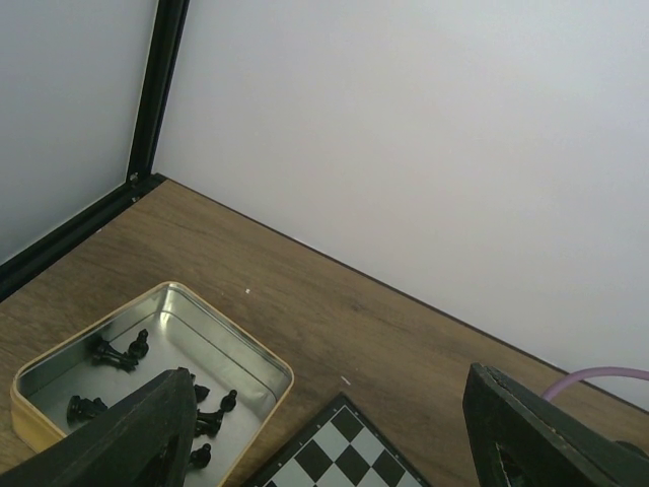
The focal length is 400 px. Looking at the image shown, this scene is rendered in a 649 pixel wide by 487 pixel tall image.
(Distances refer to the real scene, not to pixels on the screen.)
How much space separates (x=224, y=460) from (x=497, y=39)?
0.597 metres

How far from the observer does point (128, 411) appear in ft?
0.229

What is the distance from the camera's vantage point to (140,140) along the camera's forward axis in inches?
26.08

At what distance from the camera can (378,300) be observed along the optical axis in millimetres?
680

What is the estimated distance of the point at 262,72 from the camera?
23.40 inches

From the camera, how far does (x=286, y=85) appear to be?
0.598m

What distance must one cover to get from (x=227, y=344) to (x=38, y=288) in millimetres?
213

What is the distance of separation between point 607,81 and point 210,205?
0.617 metres

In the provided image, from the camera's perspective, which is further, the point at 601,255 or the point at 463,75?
the point at 601,255

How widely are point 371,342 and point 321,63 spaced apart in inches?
16.36

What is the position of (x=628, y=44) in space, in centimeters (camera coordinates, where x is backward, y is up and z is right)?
(-50.3, 25.9, 38.3)

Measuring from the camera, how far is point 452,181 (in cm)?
63.3

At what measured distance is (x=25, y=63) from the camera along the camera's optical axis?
0.386 metres

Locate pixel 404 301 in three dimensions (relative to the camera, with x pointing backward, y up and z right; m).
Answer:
(-0.709, -0.098, 0.135)

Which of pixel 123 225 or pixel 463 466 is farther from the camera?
pixel 123 225

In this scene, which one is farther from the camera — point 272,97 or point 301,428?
point 272,97

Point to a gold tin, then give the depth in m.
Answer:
(238,336), 0.436 m

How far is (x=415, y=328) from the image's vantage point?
666mm
